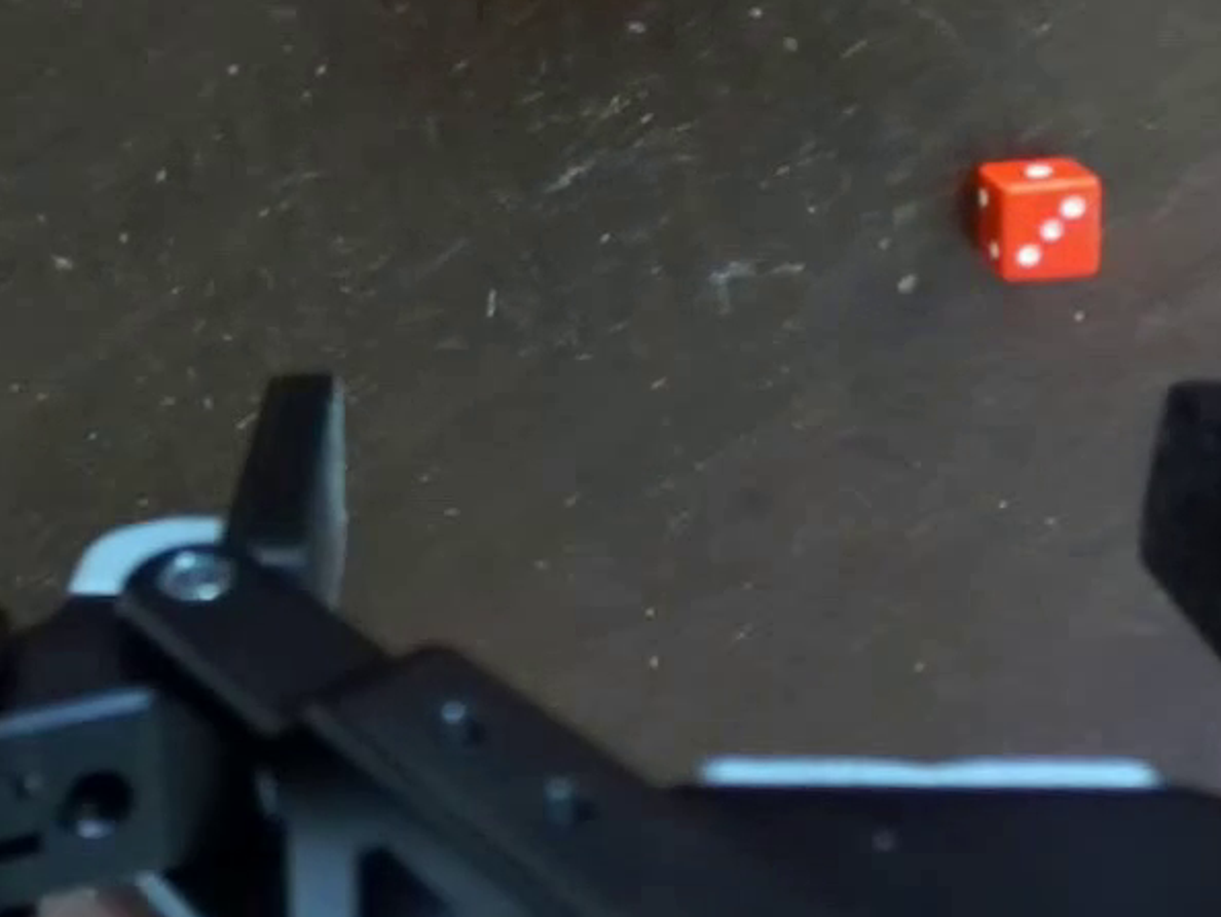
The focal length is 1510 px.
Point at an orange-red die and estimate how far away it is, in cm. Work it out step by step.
Location: (1043, 190)
Edges: (1038, 159), (1038, 280)
Apparent size = 280 - 159 = 121 px
Actual size ~ 1.9 cm
Depth = focal length * actual size / apparent size = 1510 * 1.9 / 121 = 23.7 cm
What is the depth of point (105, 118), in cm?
25.4
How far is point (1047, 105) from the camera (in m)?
0.247
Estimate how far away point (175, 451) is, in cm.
27.2
